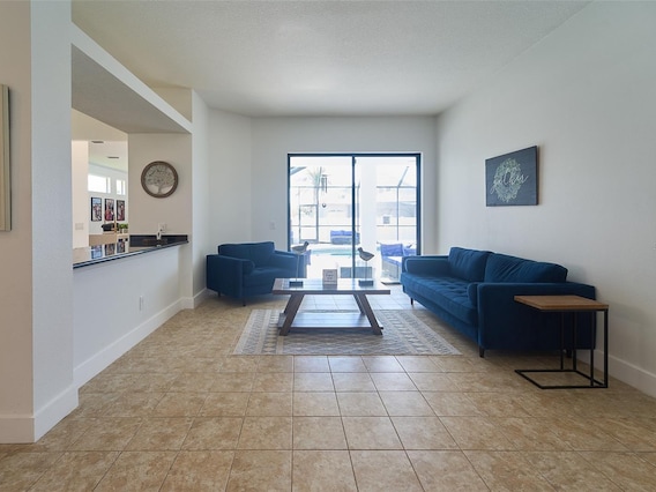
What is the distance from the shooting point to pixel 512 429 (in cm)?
215

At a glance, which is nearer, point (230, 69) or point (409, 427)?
point (409, 427)

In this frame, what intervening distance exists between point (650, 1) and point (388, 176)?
4439mm

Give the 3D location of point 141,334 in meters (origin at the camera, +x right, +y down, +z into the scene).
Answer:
(-1.82, 0.86, 3.70)

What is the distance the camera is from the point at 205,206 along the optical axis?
560 cm

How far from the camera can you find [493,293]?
3099 mm

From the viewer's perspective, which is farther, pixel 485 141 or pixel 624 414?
pixel 485 141

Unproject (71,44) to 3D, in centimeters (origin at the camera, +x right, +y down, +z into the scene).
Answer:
(-162, -127, 238)

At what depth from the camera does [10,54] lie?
1.93m

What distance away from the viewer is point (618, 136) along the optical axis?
283 cm

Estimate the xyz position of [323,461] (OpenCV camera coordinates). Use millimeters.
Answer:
(-20, 1047, 1850)

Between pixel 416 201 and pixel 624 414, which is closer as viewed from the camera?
pixel 624 414

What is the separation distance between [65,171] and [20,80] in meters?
0.51

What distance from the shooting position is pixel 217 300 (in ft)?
18.1

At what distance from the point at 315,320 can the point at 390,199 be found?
325cm

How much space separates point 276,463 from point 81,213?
323 inches

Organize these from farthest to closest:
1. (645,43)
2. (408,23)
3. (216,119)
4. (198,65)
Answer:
(216,119)
(198,65)
(408,23)
(645,43)

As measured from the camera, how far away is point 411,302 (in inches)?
214

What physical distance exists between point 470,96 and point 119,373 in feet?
17.1

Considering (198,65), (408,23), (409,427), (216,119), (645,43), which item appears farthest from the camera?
(216,119)

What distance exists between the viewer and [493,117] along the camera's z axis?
15.2 feet

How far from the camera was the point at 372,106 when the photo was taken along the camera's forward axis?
5.82 meters

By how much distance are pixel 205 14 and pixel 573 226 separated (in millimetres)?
3577
